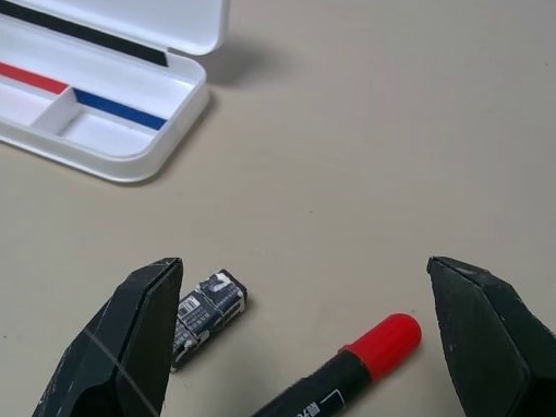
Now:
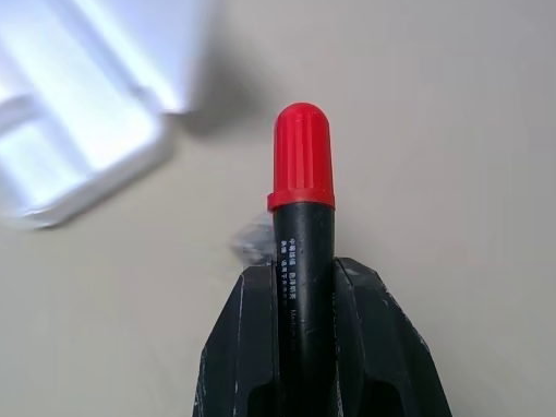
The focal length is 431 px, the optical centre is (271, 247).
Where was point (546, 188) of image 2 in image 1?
[502, 215]
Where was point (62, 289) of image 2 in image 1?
out of view
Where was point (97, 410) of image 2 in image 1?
out of view
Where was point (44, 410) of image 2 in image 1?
out of view
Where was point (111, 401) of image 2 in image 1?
out of view
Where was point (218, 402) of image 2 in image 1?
on the gripper
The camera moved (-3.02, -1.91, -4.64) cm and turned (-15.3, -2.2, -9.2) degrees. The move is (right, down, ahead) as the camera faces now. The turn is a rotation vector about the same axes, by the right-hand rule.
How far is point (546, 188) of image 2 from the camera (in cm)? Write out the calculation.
Match in image 1: (502, 215)
Lens distortion: small
With the camera's turn undone = (502, 215) rotated by (15.3, 2.2, 9.2) degrees = (547, 135)
Disparity in y = 135 − 188 = -53 px
Pixels from centre = 135 − 247 = -112 px
Depth = (focal length × move down − pixels from centre × move ahead) / disparity = (431 × (-1.91) − (-112) × (-4.64)) / (-53) = (-823.21 − 519.68) / (-53) = -1342.89 / (-53) = 25.3 cm
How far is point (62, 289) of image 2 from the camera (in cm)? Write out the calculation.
Match in image 1: out of view, so can't triangulate
Depth by eye ≈ 20.5 cm
